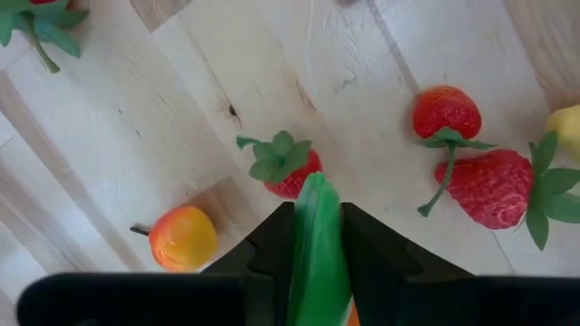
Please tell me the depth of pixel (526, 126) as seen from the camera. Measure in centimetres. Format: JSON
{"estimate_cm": 13.0}
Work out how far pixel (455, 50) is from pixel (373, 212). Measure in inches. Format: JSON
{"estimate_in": 3.2}
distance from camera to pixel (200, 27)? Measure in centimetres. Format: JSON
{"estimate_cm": 12.9}
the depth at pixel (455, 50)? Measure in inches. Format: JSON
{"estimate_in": 4.9}
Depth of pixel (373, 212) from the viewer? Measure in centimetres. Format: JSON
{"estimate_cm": 14.4}
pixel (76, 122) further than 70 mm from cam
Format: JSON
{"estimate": true}
